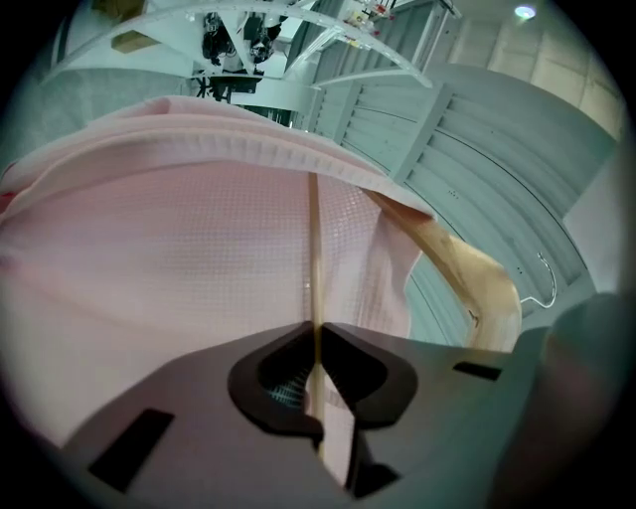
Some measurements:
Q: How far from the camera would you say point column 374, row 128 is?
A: Its depth is about 1.843 metres.
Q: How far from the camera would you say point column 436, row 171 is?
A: Its depth is about 1.214 metres.
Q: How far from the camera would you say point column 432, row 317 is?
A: Its depth is about 1.377 metres.
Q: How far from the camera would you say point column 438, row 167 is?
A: Its depth is about 1.184 metres.
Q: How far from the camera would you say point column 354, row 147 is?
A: Its depth is about 2.335 metres.
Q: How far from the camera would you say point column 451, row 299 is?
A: Its depth is about 1.191 metres.
